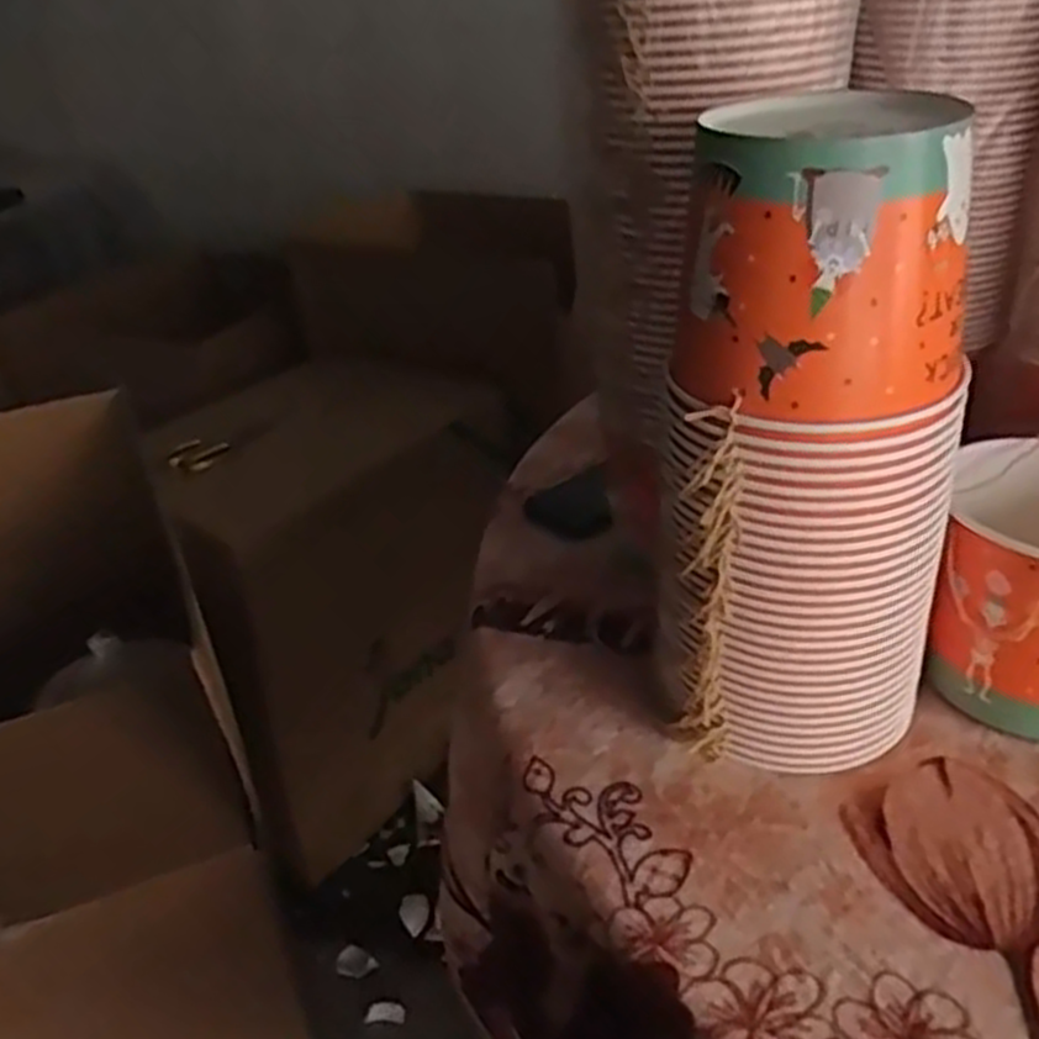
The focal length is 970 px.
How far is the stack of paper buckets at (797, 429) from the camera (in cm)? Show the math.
Opposite edges: (827, 91), (810, 771)
Physical size ≈ 38.9 cm
Apparent size = √((827 - 810)² + (771 - 91)²) = 680 px
Distance = focal length × physical size / apparent size = 970 × 38.9 / 680 = 55.5 cm
